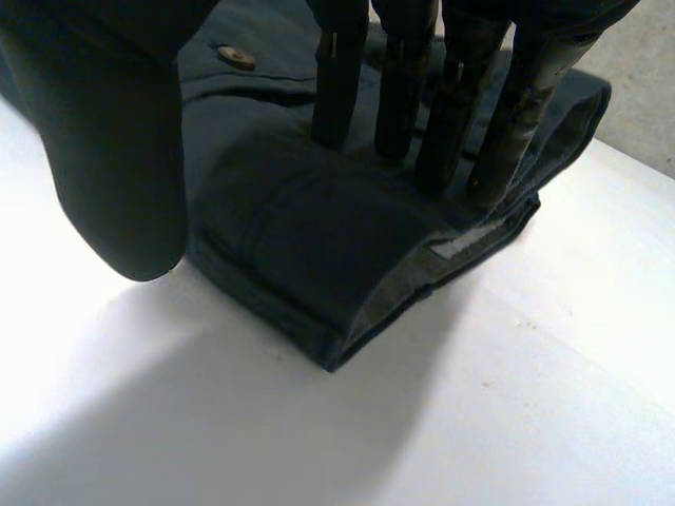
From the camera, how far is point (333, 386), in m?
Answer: ~0.128 metres
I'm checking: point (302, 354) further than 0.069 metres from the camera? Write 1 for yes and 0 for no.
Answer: 1
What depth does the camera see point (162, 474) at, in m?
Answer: ~0.096 metres
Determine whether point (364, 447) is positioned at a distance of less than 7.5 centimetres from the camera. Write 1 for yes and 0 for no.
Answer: 0
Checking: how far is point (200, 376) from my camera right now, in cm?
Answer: ~11.5 centimetres
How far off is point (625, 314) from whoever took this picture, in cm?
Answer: ~21.7 centimetres
